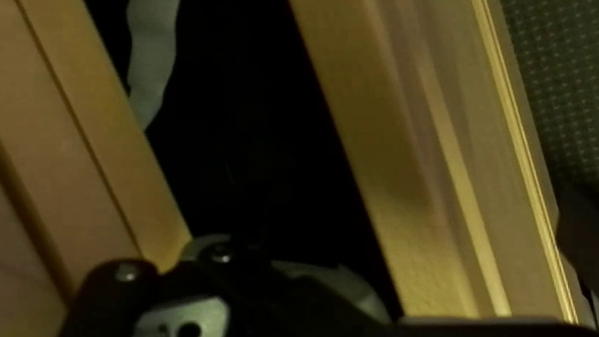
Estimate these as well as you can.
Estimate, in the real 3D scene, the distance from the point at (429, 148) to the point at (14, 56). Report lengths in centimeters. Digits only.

9.6

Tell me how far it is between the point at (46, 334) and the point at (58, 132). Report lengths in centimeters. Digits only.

4.2

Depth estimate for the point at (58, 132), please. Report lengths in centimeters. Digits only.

11.9

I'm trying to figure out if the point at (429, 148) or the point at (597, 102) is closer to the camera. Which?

point at (429, 148)

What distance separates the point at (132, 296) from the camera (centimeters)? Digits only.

10.2

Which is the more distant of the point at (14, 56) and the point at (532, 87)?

point at (532, 87)

